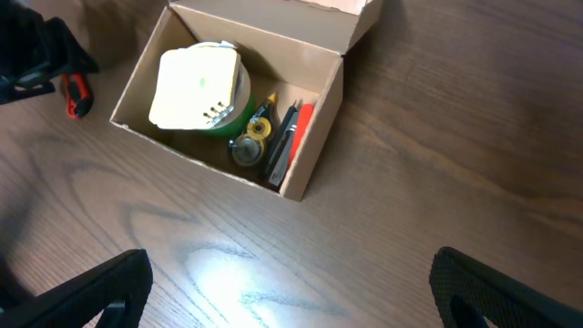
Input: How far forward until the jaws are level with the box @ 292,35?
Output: 220 mm
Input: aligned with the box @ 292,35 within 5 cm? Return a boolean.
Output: false
